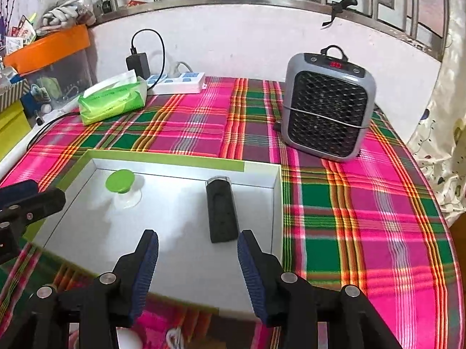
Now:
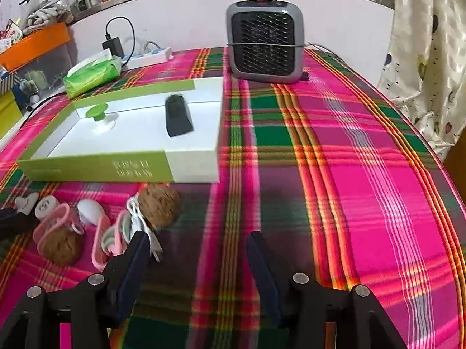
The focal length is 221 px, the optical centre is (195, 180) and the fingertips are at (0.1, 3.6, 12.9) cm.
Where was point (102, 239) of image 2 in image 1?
out of view
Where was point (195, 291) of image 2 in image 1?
out of view
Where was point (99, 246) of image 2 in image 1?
out of view
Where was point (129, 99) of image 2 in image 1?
[161, 165]
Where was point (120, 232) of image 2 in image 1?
out of view
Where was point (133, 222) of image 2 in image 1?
out of view
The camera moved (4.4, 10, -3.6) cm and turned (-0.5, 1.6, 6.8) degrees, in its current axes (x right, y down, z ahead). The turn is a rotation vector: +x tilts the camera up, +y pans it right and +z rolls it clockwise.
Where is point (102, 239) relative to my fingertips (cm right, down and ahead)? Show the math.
In image 1: out of view, so can't triangulate
Estimated depth: about 14.2 cm
Right of the camera: about -6.6 cm
Down from the camera: about 4.1 cm
From the fingertips = (right, down, depth) - fingertips = (-6.6, 4.1, 14.2) - (0.1, 3.6, 12.9) = (-6.7, 0.5, 1.3) cm
Would the fingertips close on that exact spot? no
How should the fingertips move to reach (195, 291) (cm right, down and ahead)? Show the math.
In image 1: out of view, so can't triangulate
Estimated depth: about 12.1 cm
Right of the camera: about 0.0 cm
Down from the camera: about 6.7 cm
From the fingertips = (right, down, depth) - fingertips = (0.0, 6.7, 12.1) - (0.1, 3.6, 12.9) = (-0.1, 3.1, -0.8) cm
Would the fingertips close on that exact spot? no
